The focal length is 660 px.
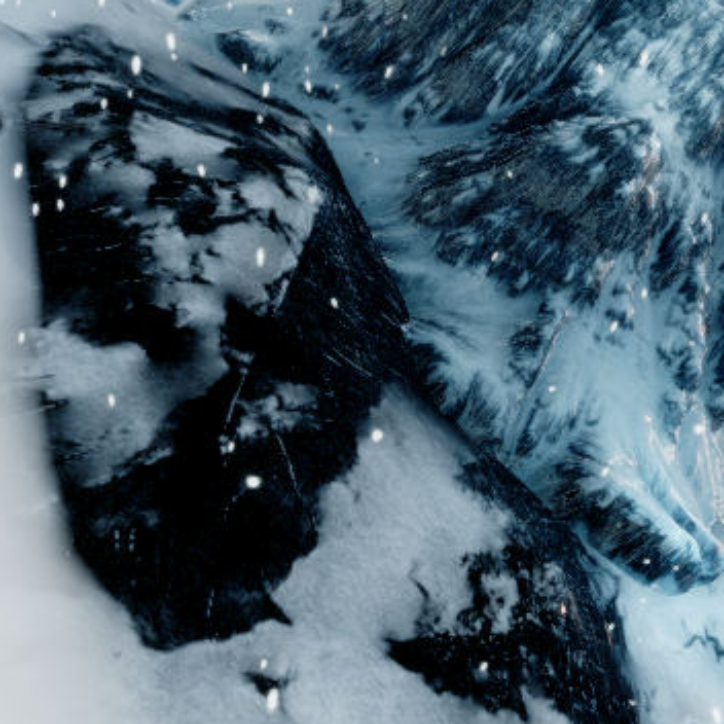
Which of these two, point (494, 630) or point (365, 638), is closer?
point (365, 638)

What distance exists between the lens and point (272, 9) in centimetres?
1145

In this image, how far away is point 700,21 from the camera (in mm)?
10674

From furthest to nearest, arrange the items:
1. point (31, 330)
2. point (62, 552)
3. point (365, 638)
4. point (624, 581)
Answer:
1. point (624, 581)
2. point (31, 330)
3. point (365, 638)
4. point (62, 552)

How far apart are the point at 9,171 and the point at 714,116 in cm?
1005

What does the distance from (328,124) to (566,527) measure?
278 inches

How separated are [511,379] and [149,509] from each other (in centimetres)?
494

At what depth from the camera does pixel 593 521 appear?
8.09m

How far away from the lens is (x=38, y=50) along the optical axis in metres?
8.11

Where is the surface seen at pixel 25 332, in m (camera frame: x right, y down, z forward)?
(-2.79, -0.23, 5.51)

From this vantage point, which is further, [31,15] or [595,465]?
[31,15]

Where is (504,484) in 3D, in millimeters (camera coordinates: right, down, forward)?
(1642, 1425, 7468)

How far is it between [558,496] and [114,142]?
6.43m

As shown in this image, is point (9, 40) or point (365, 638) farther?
point (9, 40)

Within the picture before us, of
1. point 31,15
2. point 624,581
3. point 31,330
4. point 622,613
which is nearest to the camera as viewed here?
point 31,330

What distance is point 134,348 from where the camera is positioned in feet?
18.0

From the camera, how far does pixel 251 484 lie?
5.13m

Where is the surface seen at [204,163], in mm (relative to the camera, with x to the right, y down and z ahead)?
(-1625, -2027, 6953)

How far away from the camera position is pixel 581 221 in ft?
29.9

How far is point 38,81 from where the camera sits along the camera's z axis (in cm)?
761

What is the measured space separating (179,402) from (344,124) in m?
6.87

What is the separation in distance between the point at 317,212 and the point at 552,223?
3746 millimetres

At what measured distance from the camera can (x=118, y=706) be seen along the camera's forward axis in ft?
13.5
